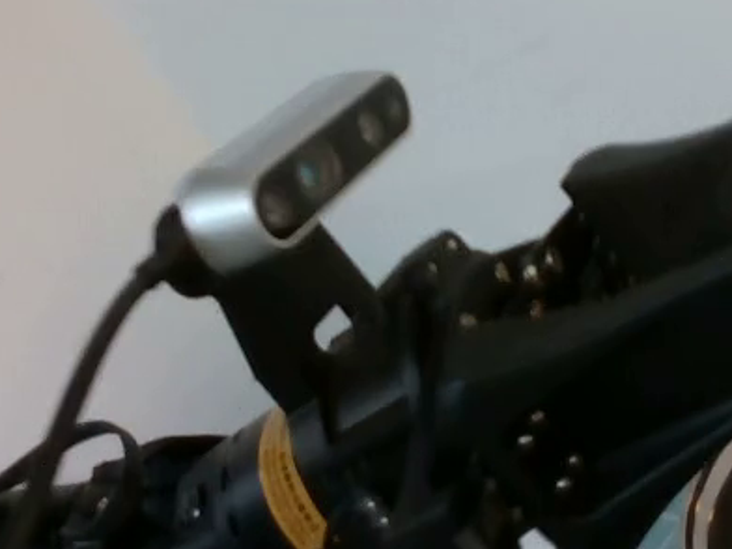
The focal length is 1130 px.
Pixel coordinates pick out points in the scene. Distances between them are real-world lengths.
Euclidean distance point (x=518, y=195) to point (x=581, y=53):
0.7 feet
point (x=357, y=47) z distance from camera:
3.6 feet
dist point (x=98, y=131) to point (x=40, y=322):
0.7 feet
